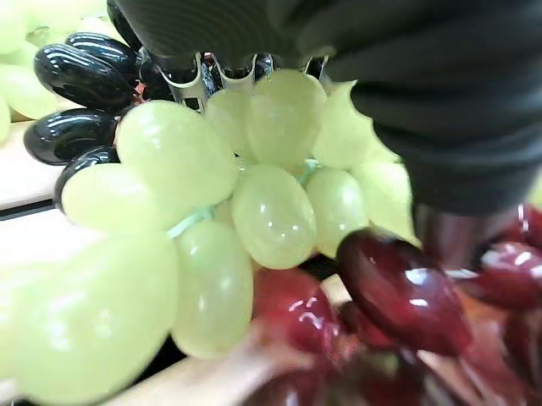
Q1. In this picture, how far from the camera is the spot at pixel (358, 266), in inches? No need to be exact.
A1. The depth is 3 inches.

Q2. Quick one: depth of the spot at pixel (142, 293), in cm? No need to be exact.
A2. 6 centimetres or so.

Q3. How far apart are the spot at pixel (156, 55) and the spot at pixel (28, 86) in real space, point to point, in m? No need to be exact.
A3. Looks like 0.09 metres.

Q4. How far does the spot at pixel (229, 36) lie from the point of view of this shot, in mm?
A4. Maybe 62 millimetres.

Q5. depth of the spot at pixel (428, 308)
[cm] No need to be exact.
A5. I'd estimate 7 centimetres.

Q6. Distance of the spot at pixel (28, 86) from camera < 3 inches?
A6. no

